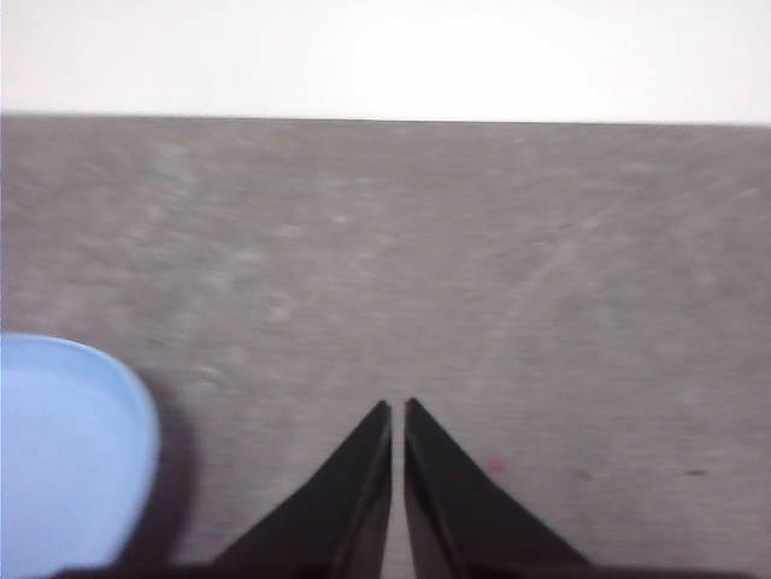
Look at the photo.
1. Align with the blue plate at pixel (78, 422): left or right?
Left
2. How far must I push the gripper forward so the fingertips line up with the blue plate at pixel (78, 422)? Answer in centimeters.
12.4 cm
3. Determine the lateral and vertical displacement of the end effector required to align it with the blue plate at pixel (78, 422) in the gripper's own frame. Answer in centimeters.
Left: 15.7 cm and down: 8.8 cm
